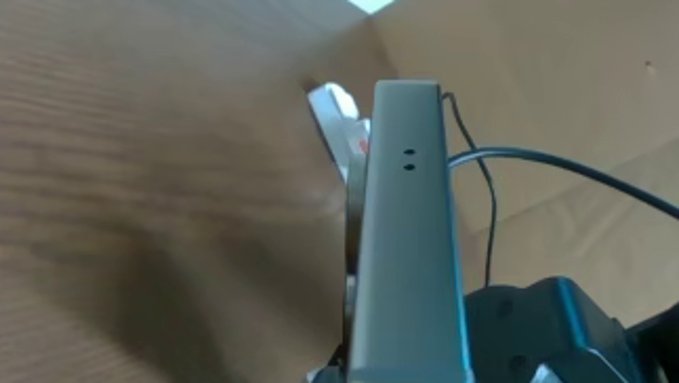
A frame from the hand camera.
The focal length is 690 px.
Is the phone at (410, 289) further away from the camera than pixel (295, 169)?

No.

